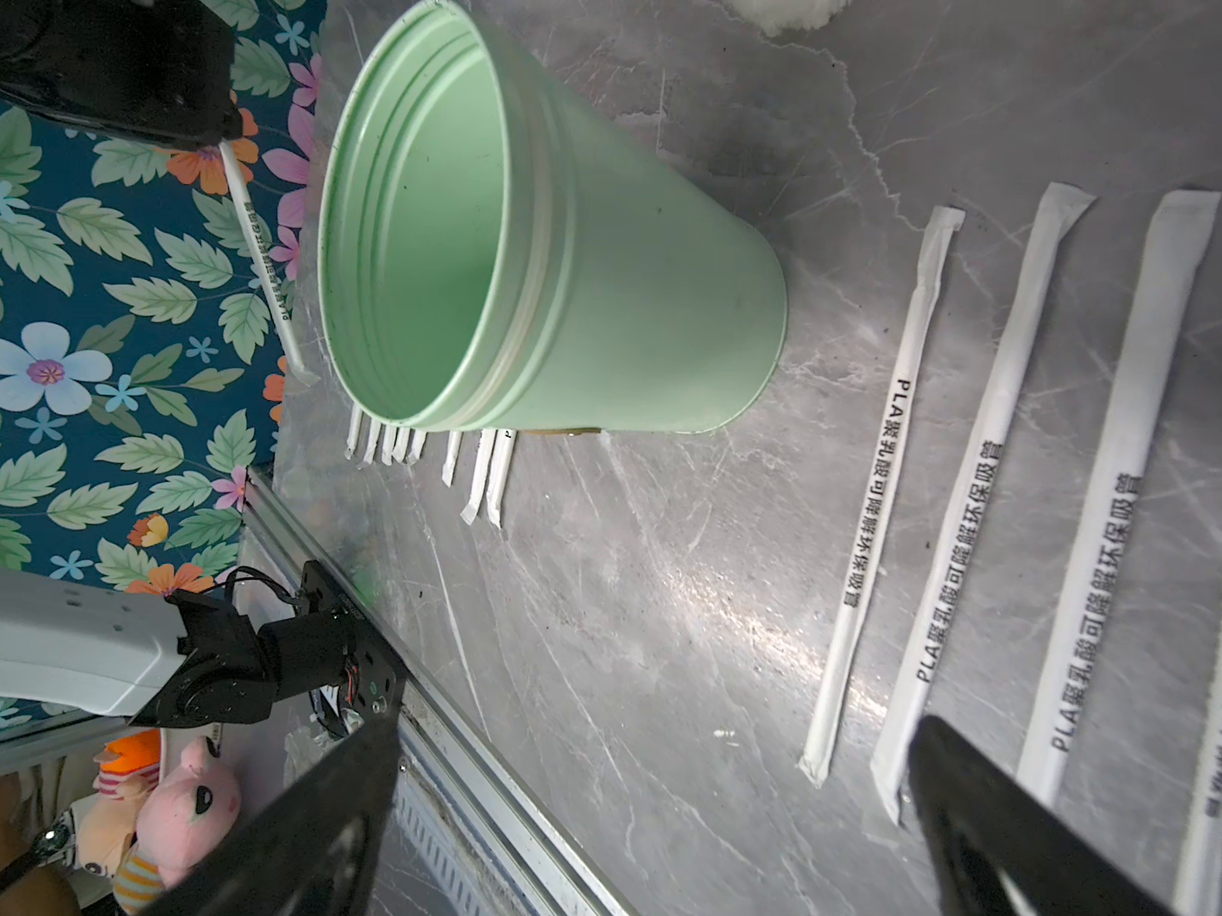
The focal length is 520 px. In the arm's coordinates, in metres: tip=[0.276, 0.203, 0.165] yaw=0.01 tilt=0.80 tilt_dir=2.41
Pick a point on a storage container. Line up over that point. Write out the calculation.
Storage container: pixel (594, 281)
Spot straight below the gripper: (860, 598)
Gap right in the image ≈ -0.035 m
Gap up in the image ≈ 0.094 m
Image right, in the arm's axes = (cos(yaw), sin(yaw)) = (cos(0.01), sin(0.01)) = (1.000, 0.010)
Image up, in the arm's axes = (-sin(yaw), cos(yaw)) = (-0.010, 1.000)
Move = gap right * image right + gap up * image up = -0.035 * (1.000, 0.010) + 0.094 * (-0.010, 1.000) = (-0.036, 0.094) m
Target = tip + move = (0.276, 0.203) + (-0.036, 0.094) = (0.240, 0.297) m
Length of the move = sqrt((-0.036)^2 + 0.094^2) = 0.101 m
Lined up to begin with (within 0.02 m)? 0.101 >= 0.02, so no
